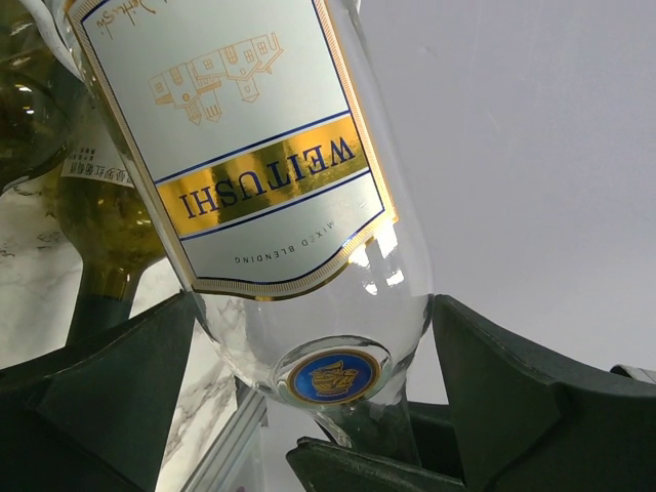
Vector, fingertips to the white label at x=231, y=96, camera axes x right, y down, z forward, inches. Answer: (-0.7, -2.2, -2.1)
Please provide the x, y, z coordinates, in inches, of the wine bottle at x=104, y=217 in a frame centered at the closed fingertips of the gripper and aligned with the camera (x right, y down, z forward). Answer: (-4.3, -1.4, 2.2)
